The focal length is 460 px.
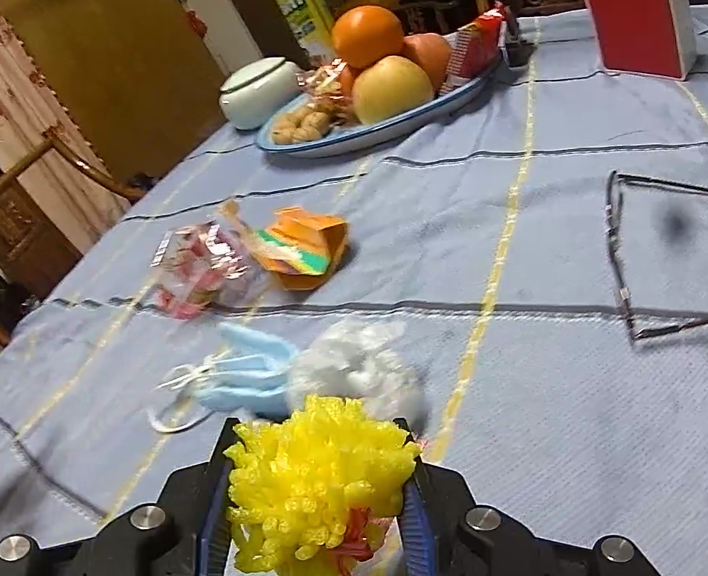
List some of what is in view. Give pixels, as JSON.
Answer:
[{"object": "yellow foam fruit net", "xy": [316, 495]}]

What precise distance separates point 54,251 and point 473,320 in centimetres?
116.6

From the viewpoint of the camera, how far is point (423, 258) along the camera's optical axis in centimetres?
26.4

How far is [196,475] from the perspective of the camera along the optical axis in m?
0.088

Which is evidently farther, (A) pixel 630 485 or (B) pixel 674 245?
(B) pixel 674 245

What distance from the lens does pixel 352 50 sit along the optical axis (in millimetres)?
411

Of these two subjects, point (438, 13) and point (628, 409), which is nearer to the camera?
point (628, 409)

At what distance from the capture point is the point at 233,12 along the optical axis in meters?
2.078

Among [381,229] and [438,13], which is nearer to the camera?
[381,229]

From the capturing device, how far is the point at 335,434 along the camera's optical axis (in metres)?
0.101

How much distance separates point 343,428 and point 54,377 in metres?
0.356

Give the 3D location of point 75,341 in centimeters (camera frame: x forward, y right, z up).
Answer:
(37.1, -26.0, -4.7)

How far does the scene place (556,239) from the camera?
0.230m

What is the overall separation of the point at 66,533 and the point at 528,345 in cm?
26.9

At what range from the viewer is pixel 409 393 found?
174 mm

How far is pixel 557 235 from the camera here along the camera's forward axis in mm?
233

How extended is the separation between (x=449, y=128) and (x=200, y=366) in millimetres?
285

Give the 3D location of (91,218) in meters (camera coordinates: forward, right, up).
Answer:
(1.721, -1.116, 0.315)
